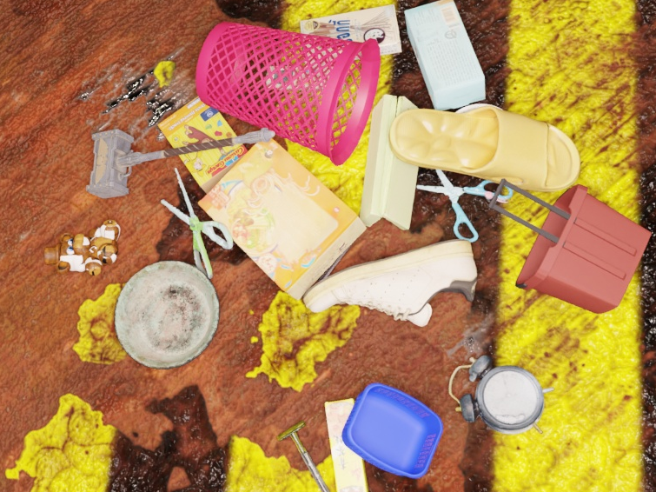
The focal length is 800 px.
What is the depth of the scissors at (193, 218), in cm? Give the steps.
Edges: (174, 168), (210, 279)
Physical span across the view: about 16.8 cm
Span in pixels = sqrt((210 - 174)^2 + (279 - 168)^2) = 117 px
Distance from the camera = focal length * physical span / span in pixels = 800 * 16.8 / 117 = 114.9 cm
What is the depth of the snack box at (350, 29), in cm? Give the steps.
Edges: (300, 31), (396, 15)
Physical span across the view: about 15.0 cm
Span in pixels = sqrt((396 - 300)^2 + (31 - 15)^2) = 97 px
Distance from the camera = focal length * physical span / span in pixels = 800 * 15.0 / 97 = 123.7 cm
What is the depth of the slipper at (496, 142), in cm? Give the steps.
Edges: (391, 123), (580, 164)
Physical span across the view: about 26.2 cm
Span in pixels = sqrt((580 - 391)^2 + (164 - 123)^2) = 193 px
Distance from the camera = focal length * physical span / span in pixels = 800 * 26.2 / 193 = 108.6 cm
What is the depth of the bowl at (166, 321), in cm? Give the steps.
Edges: (166, 261), (166, 368)
Physical span across the view: about 15.6 cm
Span in pixels = 368 - 261 = 107 px
Distance from the camera = focal length * physical span / span in pixels = 800 * 15.6 / 107 = 116.6 cm
